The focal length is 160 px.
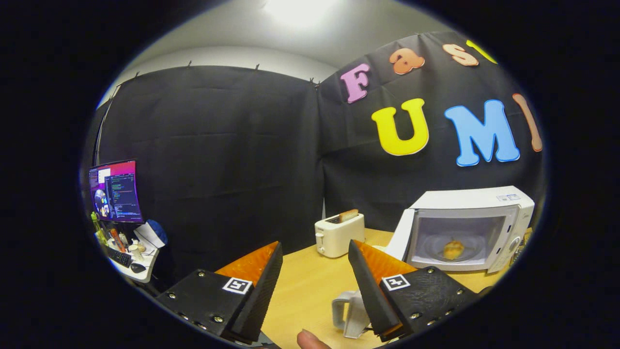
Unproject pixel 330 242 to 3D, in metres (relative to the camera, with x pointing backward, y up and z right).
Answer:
(-0.523, -0.250, 0.055)

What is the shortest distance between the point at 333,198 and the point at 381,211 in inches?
13.72

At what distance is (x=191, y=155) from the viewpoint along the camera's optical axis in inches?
24.82

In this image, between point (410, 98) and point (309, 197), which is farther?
point (309, 197)

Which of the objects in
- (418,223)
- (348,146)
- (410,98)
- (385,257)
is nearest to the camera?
(385,257)

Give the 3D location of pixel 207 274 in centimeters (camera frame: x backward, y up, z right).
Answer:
(-6.3, -6.6, -6.6)

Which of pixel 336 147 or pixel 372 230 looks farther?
pixel 336 147

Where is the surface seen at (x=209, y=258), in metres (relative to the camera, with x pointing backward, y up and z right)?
(-0.636, -0.501, -0.592)

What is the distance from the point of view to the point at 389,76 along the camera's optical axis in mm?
629

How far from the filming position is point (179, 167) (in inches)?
23.35

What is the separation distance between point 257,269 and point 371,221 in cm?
85.1

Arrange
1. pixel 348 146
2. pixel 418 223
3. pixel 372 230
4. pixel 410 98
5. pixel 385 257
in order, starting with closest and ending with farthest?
1. pixel 385 257
2. pixel 418 223
3. pixel 410 98
4. pixel 372 230
5. pixel 348 146

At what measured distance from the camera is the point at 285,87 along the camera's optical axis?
0.939 metres

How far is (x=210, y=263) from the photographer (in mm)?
634

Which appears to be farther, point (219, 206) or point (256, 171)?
point (256, 171)

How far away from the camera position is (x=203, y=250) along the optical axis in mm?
627

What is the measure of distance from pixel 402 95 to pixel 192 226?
4.368ft

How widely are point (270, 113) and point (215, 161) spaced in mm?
470

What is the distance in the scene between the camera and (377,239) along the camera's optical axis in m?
0.673

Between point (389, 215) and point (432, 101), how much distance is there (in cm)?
69.5

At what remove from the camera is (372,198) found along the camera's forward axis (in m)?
0.826

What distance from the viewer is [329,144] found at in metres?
1.027

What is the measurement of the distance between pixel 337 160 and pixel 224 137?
27.42 inches
